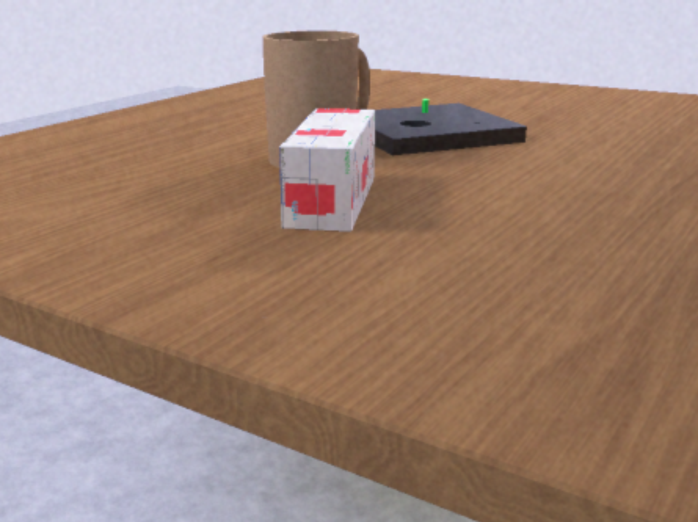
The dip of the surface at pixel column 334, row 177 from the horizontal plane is 90 deg.
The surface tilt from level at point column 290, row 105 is 88 deg.
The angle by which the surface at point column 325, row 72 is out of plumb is 1 deg.
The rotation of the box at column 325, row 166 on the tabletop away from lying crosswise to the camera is 82 deg.
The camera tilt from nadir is 69 deg.
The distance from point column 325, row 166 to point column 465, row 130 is 10.2 inches.
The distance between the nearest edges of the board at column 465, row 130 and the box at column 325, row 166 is 3.2 inches.
